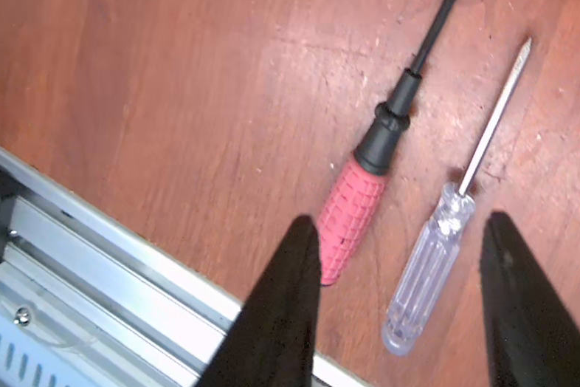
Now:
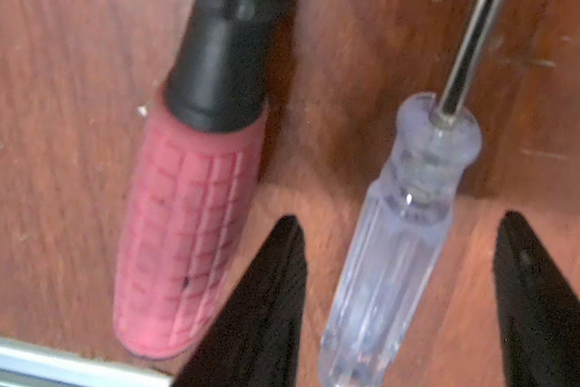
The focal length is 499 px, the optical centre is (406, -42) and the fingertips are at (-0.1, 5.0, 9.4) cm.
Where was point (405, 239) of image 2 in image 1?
[435, 253]
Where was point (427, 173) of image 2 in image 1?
[450, 218]
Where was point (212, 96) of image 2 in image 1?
[376, 158]
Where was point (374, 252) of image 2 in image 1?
[421, 260]
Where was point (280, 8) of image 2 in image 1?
[404, 129]
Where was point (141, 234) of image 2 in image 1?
[331, 212]
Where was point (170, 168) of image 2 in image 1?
[352, 184]
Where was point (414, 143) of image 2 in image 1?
[446, 202]
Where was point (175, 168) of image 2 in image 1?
[354, 184]
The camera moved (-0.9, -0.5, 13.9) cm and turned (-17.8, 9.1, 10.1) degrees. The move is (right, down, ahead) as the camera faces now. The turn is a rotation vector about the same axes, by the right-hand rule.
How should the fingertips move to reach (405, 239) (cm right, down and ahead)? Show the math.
In image 1: (435, 253)
Lens distortion: small, but non-square pixels can throw off triangulation
Estimated depth ≈ 9.4 cm
Right of the camera ≈ 0.0 cm
Down from the camera ≈ 5.0 cm
From the fingertips = (right, down, depth) − fingertips = (0.0, 5.0, 9.4) − (-0.1, 5.0, 9.4) = (0.1, 0.0, 0.0) cm
Would closing now pinch that exact spot? yes
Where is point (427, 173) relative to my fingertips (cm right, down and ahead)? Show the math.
In image 1: (450, 218)
Lens distortion: small, but non-square pixels can throw off triangulation
Estimated depth ≈ 9.0 cm
Right of the camera ≈ 0.4 cm
Down from the camera ≈ 3.6 cm
From the fingertips = (right, down, depth) − fingertips = (0.4, 3.6, 9.0) − (-0.1, 5.0, 9.4) = (0.5, -1.4, -0.4) cm
Would closing now pinch that exact spot? maybe
